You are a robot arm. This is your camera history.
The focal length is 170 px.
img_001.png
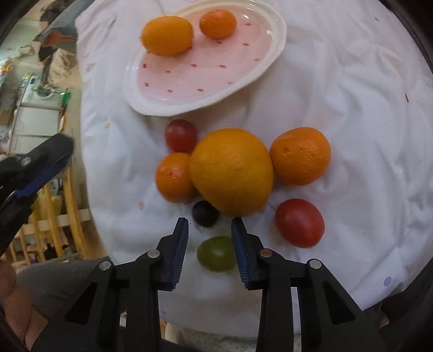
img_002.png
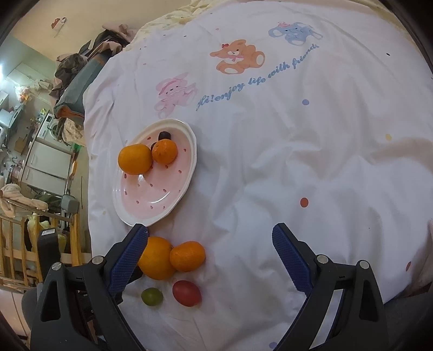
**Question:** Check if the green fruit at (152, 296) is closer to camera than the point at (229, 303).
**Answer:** No

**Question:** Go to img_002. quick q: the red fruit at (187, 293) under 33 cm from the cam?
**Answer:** Yes

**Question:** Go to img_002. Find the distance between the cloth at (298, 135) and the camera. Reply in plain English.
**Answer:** Depth: 18.7 cm.

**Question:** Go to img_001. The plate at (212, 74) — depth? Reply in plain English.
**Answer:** I'd estimate 15.0 cm.

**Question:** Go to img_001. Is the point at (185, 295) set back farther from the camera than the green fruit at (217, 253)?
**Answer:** Yes

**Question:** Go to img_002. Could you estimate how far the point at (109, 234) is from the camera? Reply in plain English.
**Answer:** Its depth is about 27.9 cm.

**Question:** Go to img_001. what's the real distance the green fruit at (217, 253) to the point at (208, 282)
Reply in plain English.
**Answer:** Straight line: 4.5 cm.

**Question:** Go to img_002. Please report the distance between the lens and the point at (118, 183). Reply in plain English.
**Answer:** Its depth is about 30.4 cm.

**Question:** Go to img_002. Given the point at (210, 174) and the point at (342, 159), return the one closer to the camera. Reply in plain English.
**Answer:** Pretty sure it's the point at (342, 159).

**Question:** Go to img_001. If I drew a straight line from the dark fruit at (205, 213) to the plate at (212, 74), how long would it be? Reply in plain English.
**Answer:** Straight line: 13.9 cm.

